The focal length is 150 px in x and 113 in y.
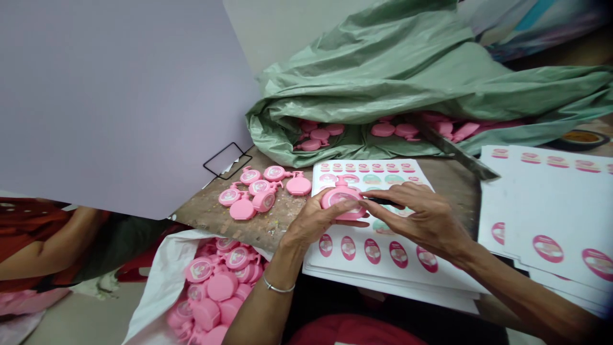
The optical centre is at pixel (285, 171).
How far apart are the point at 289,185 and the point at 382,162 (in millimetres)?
261

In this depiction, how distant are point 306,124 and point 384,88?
11.41 inches

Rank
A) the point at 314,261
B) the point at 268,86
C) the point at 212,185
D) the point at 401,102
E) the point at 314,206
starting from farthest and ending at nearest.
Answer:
the point at 268,86 → the point at 212,185 → the point at 401,102 → the point at 314,261 → the point at 314,206

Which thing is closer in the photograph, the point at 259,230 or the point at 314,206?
the point at 314,206

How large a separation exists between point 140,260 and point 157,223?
8.08 inches

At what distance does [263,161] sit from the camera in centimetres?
53.1

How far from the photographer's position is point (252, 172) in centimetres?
46.5

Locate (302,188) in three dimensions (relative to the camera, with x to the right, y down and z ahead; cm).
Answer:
(4.5, 5.9, 38.9)

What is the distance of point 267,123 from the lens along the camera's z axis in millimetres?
500

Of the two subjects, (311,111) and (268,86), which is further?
(268,86)

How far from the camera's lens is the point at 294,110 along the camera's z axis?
0.382 meters

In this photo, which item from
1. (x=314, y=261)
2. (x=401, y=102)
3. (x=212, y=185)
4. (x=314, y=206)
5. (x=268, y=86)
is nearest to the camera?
(x=314, y=206)

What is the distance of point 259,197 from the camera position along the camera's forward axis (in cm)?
35.4

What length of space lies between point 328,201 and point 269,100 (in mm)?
406

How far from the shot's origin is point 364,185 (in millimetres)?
360

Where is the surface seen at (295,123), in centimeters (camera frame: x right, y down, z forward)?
(3.7, -22.3, 51.8)

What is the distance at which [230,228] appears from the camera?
38.0cm

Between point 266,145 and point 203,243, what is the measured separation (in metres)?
0.467

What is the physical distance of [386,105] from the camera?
340mm

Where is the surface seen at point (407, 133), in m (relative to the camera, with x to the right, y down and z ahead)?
(0.375, -0.155, 0.456)

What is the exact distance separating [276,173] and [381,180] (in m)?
0.272

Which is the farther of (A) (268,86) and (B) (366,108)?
(A) (268,86)

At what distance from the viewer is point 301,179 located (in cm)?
40.7
